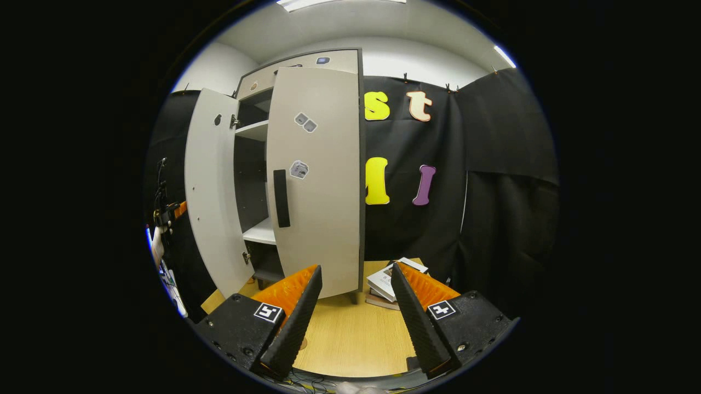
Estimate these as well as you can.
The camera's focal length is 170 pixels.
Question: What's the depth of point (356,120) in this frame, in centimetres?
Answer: Somewhere near 40.0 centimetres.

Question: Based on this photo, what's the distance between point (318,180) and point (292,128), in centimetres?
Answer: ~17.7 centimetres

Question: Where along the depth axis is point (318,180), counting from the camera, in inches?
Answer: Roughly 16.8 inches.

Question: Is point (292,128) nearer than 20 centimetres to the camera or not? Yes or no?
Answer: no

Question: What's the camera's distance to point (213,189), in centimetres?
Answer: That's 39.5 centimetres.

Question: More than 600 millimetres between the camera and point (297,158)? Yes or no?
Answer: no

